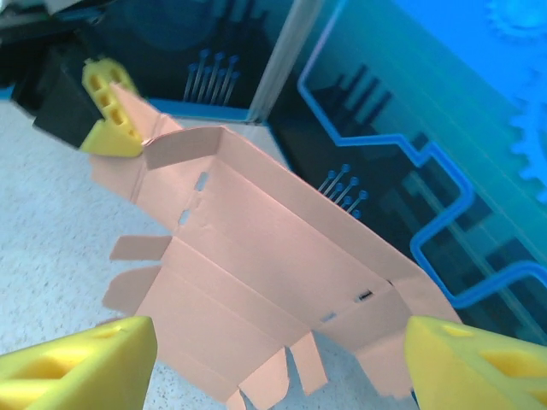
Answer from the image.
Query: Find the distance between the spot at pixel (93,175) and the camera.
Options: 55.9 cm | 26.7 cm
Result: 26.7 cm
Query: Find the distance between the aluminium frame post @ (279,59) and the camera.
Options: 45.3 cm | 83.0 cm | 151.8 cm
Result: 83.0 cm
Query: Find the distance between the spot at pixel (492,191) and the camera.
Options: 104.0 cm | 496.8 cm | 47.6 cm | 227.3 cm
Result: 47.6 cm
